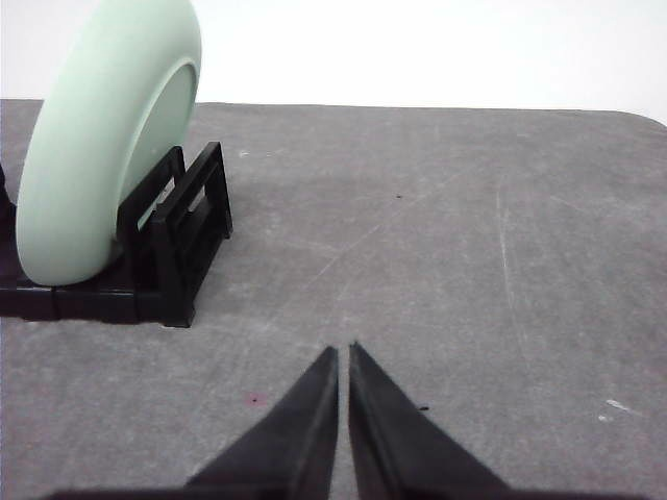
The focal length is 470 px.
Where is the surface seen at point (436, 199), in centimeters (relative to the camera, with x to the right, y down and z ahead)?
(8.9, -4.7, 44.6)

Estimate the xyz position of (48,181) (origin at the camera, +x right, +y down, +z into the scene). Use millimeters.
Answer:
(-131, -30, 210)

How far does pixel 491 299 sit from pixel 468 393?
0.087m

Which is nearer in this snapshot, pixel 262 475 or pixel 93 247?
pixel 262 475

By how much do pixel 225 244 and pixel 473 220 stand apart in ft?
0.699

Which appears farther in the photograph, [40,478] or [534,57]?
[534,57]

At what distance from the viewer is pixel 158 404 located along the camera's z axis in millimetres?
248

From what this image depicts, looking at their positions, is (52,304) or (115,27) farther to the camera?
(52,304)

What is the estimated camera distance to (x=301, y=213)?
1.384 ft

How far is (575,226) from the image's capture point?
1.334 feet

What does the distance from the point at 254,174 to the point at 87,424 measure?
303 mm

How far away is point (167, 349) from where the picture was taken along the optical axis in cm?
28.1

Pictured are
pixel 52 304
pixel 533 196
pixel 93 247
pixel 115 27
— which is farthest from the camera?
pixel 533 196

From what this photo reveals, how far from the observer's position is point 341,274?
0.345 m

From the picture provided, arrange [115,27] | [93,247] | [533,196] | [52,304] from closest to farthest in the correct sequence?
[115,27], [93,247], [52,304], [533,196]

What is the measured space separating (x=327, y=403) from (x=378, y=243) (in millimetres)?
292

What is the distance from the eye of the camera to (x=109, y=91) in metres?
0.214

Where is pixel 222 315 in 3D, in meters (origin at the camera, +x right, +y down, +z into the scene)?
(-0.078, 0.043, 0.307)

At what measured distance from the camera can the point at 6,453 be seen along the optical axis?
22.2 centimetres

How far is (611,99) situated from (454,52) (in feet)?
0.765

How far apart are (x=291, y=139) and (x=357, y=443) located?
0.509m

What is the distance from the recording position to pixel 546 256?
0.367 metres

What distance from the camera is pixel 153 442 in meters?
0.229
